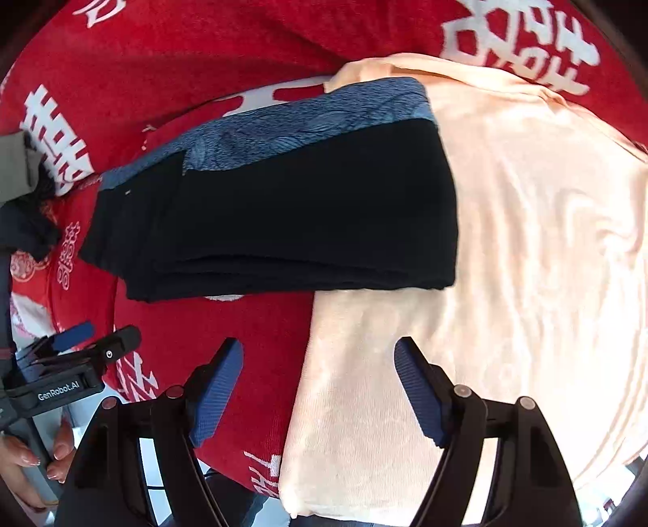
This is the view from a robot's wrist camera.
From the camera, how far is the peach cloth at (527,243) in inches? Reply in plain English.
5.4 in.
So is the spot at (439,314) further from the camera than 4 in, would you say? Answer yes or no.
yes
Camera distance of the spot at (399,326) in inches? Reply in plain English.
Maybe 6.2 in.
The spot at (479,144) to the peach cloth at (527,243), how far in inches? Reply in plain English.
Somewhere around 3.6 in.
